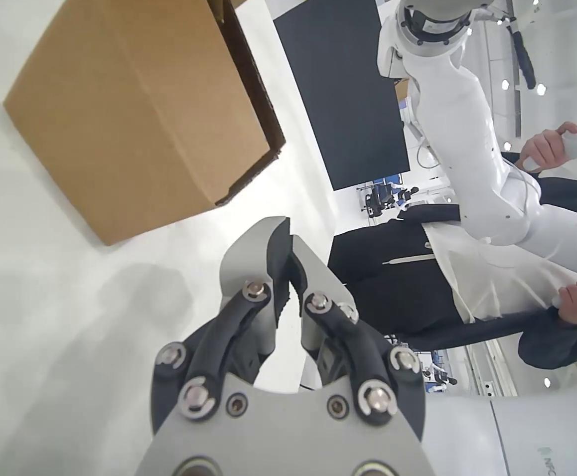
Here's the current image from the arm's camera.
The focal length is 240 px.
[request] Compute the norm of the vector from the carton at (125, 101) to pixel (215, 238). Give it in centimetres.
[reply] 13.4 cm
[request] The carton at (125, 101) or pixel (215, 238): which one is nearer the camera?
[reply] the carton at (125, 101)
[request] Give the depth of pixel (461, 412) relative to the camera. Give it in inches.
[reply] 10.9 in
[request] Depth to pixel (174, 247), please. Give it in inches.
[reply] 6.4 in
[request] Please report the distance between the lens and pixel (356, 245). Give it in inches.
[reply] 31.4 in
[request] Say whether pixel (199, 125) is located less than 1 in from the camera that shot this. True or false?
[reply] false
